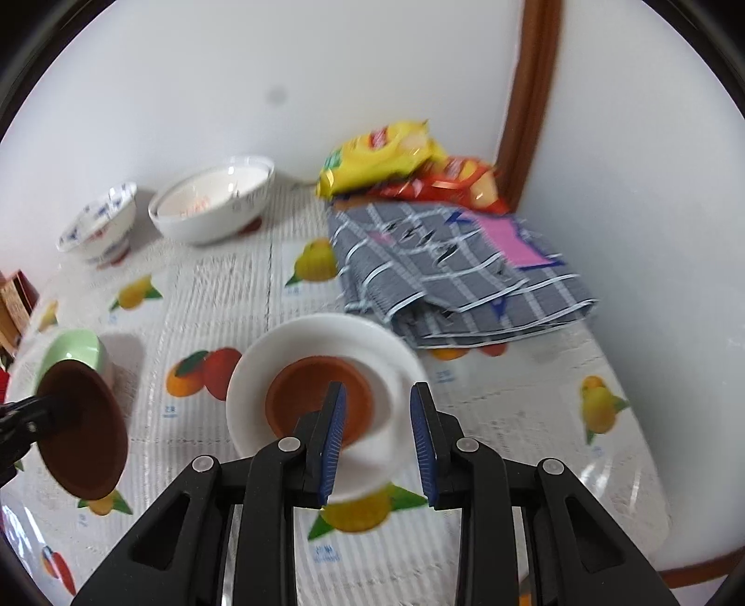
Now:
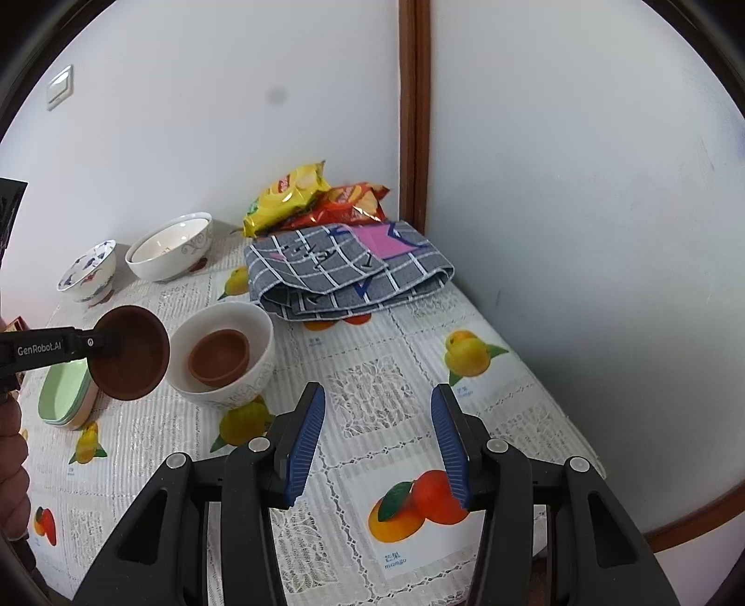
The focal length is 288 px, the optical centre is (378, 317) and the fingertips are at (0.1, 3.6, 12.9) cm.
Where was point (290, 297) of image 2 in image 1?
[414, 310]
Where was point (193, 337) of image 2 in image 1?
[273, 363]
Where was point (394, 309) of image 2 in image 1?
[530, 339]
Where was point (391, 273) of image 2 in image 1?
[530, 293]
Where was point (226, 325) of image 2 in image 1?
[328, 346]
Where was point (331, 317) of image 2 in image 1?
[465, 344]
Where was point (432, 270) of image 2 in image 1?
[582, 300]
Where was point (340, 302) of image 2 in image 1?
[477, 326]
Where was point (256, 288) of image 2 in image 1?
[379, 298]
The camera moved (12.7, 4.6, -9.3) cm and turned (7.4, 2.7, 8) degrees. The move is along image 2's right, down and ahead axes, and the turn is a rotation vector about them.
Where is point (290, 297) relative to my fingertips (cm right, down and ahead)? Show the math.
Same point in image 1: (414, 310)
Lens distortion: small
Corrected for the turn = (414, 310) rotated by (-7.4, -2.7, -8) degrees = (402, 343)
Parallax in x = 402 - 290 = 112 px
Pixels from centre = 402 - 378 = 24 px
Depth = (focal length × move right - pixels from centre × move ahead) / parallax = (288 × 12.7 - 24 × (-9.3)) / 112 = (3657.6 - (-223.2)) / 112 = 3880.8 / 112 = 34.6 cm
Right of the camera ≈ -11.0 cm
Down from the camera ≈ -2.6 cm
Offset = (right, down, depth) - fingertips = (-11.0, -2.6, 34.6) - (0.1, 3.6, 12.9) = (-11.1, -6.2, 21.7) cm
Between the fingers? no
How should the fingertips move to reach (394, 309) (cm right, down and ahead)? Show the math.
Same point in image 1: (530, 339)
Lens distortion: too large to triangulate
Estimated depth ≈ 36.3 cm
Right of the camera = (x - centre x) × depth / focal length = (394 - 378) × 36.3 / 288 = 2.0 cm
Down from the camera = (y - centre y) × depth / focal length = (309 - 317) × 36.3 / 288 = -1.0 cm
Offset = (right, down, depth) - fingertips = (2.0, -1.0, 36.3) - (0.1, 3.6, 12.9) = (1.9, -4.6, 23.4) cm
Between the fingers? no
